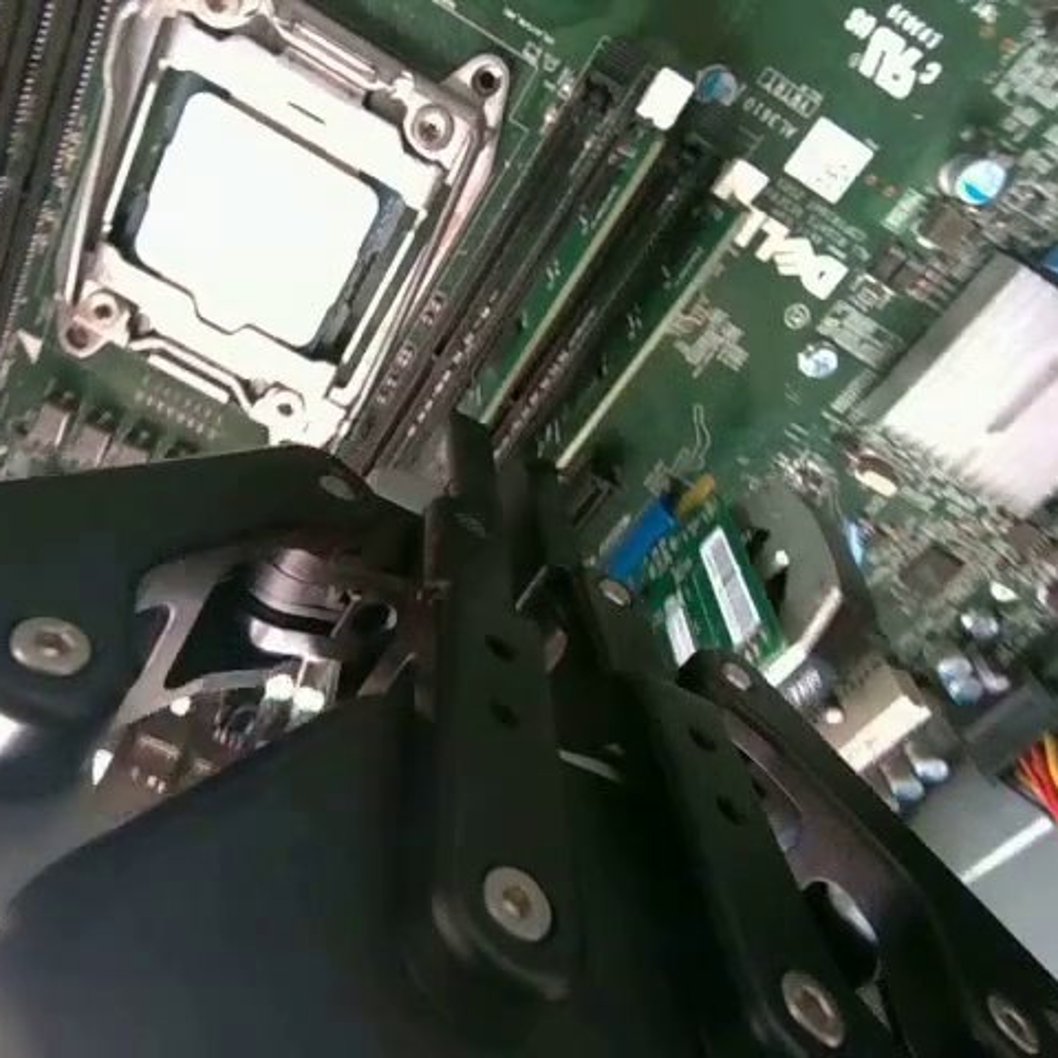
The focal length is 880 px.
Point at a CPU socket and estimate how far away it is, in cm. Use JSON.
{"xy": [283, 186], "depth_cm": 17.8}
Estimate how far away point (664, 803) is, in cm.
8.6
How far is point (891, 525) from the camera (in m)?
0.212
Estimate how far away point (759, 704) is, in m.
0.120
